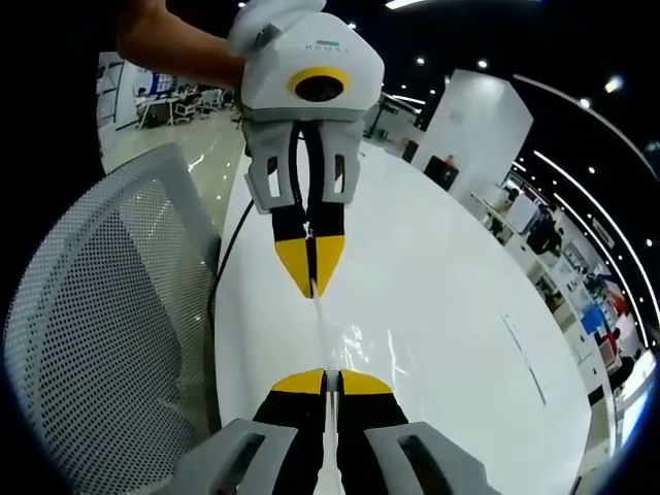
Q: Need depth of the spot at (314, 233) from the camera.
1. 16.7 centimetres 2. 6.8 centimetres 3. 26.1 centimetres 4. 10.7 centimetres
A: 1. 16.7 centimetres
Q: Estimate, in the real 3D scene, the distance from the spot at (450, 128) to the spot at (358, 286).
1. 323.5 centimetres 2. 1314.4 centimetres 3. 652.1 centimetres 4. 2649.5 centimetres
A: 1. 323.5 centimetres
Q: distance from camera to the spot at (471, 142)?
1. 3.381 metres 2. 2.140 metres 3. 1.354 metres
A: 2. 2.140 metres
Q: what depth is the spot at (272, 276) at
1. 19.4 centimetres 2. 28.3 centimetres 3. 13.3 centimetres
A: 2. 28.3 centimetres
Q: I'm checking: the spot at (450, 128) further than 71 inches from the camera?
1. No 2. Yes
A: 2. Yes
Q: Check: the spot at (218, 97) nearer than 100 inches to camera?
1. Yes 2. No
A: 2. No
